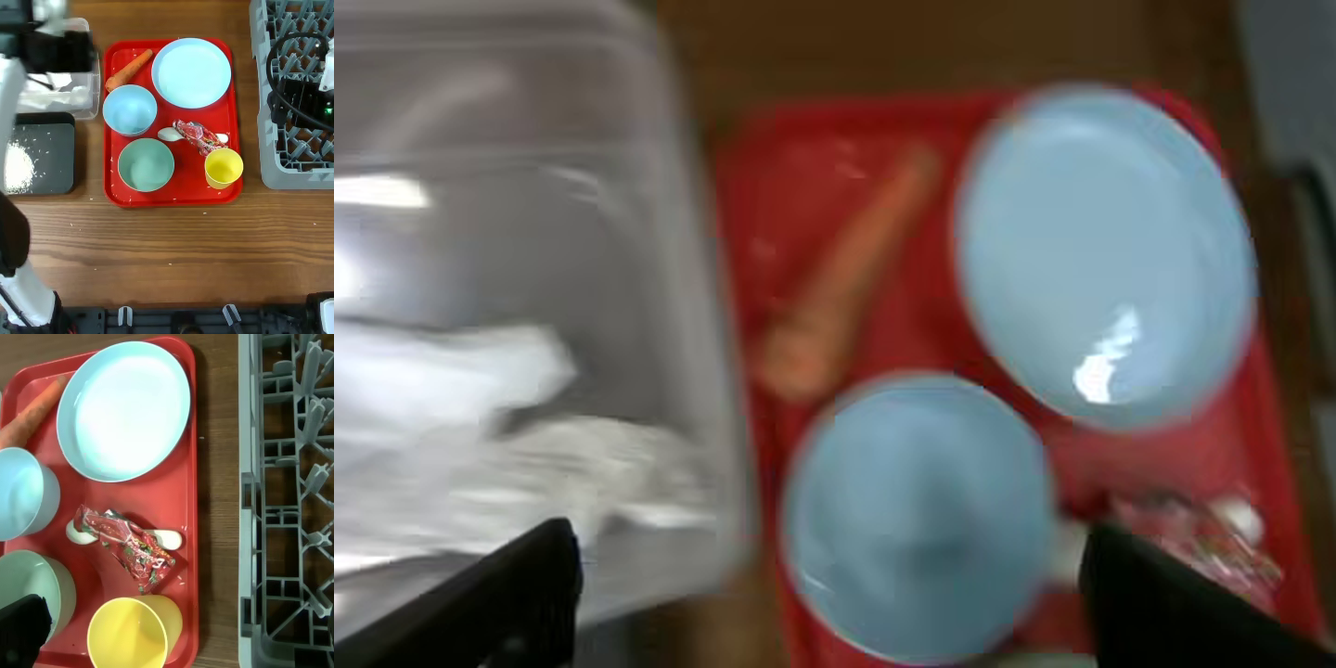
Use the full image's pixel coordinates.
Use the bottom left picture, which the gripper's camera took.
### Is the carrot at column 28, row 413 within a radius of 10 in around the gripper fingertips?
no

